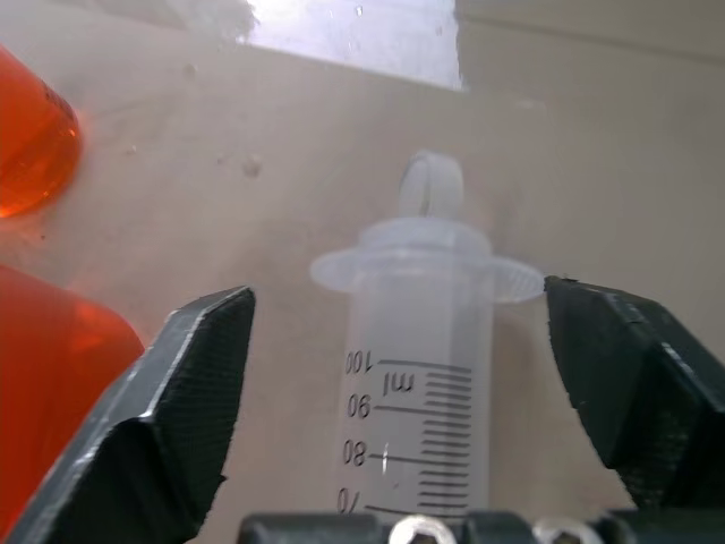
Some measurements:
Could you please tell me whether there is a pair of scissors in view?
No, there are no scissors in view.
how far apart the syringe at x=423, y=373 and the spot at x=245, y=350
Tell me briefly.
Approximately 42 millimetres.
Of the spot at x=223, y=116 and the spot at x=384, y=399, which sits deeper in the scene? Tell me briefly.
The spot at x=223, y=116 lies farther out.
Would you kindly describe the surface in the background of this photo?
It is a smooth, pale beige surface with a bright, shiny reflection near the top.
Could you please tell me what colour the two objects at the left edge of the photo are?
They are bright orange.
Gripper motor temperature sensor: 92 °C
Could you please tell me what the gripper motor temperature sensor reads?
The gripper motor temperature sensor reads 92 °C.
Say the depth of the syringe at x=423, y=373. Tell me briefly.
It's 106 millimetres away.
